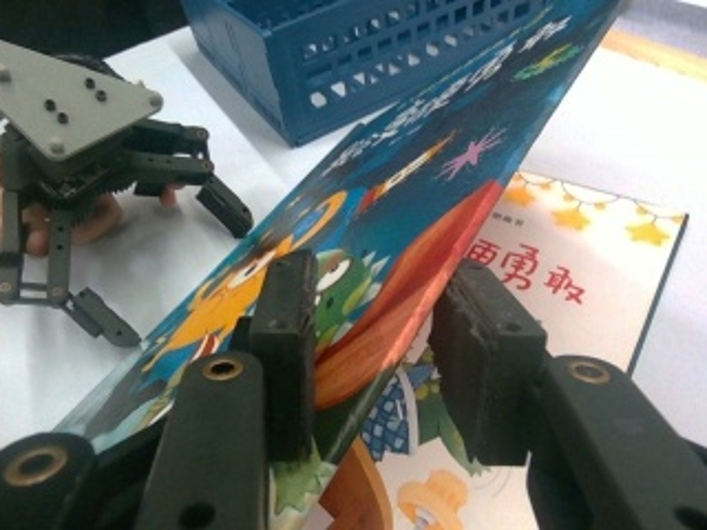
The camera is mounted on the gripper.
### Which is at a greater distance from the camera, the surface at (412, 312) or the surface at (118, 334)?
the surface at (118, 334)

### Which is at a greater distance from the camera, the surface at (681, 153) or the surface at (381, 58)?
the surface at (381, 58)

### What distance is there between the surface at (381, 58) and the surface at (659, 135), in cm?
19.8 cm

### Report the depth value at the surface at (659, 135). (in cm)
32.4 cm

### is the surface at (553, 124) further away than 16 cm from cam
yes

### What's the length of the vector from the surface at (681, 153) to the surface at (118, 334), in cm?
35.1 cm

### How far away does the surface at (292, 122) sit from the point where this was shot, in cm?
35.7 cm

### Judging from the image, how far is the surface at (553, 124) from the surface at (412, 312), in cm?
31.2 cm

